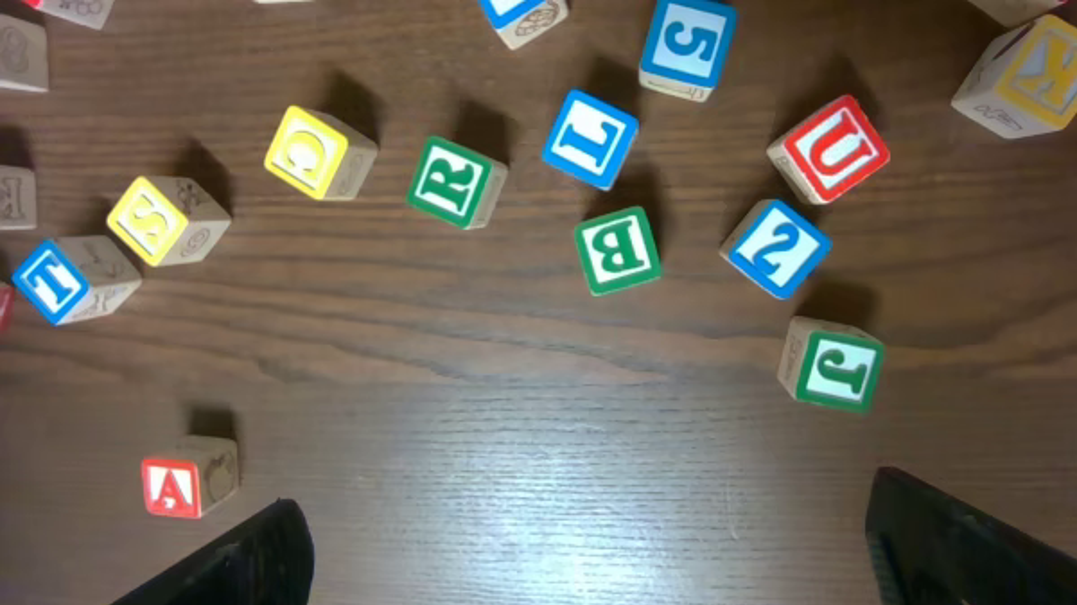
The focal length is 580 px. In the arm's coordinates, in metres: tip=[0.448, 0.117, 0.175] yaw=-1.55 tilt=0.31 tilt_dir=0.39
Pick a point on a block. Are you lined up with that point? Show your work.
Block: pixel (1038, 72)
Going straight down, the gripper lands at: (614, 341)
Offset right in the image ≈ 0.151 m
Offset up in the image ≈ 0.109 m
Image right, in the arm's axes = (cos(yaw), sin(yaw)) = (cos(-1.55), sin(-1.55)) = (0.021, -1.000)
Image up, in the arm's axes = (-sin(yaw), cos(yaw)) = (1.000, 0.021)
Move = offset right × image right + offset up × image up = 0.151 × (0.021, -1.000) + 0.109 × (1.000, 0.021) = (0.112, -0.149) m
New position = tip + move = (0.448, 0.117) + (0.112, -0.149) = (0.560, -0.032) m
Length of the move = √(0.112² + (-0.149)²) = 0.186 m
Lined up (within 0.02 m)? 0.186 ≥ 0.02, so no
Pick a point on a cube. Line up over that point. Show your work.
Cube: pixel (831, 151)
Going straight down, the gripper lands at: (614, 341)
Offset right in the image ≈ 0.083 m
Offset up in the image ≈ 0.081 m
Image right, in the arm's axes = (cos(yaw), sin(yaw)) = (cos(-1.55), sin(-1.55)) = (0.021, -1.000)
Image up, in the arm's axes = (-sin(yaw), cos(yaw)) = (1.000, 0.021)
Move = offset right × image right + offset up × image up = 0.083 × (0.021, -1.000) + 0.081 × (1.000, 0.021) = (0.083, -0.081) m
New position = tip + move = (0.448, 0.117) + (0.083, -0.081) = (0.531, 0.036) m
Length of the move = √(0.083² + (-0.081)²) = 0.116 m
Lined up before moving (within 0.02 m)? 0.116 ≥ 0.02, so no
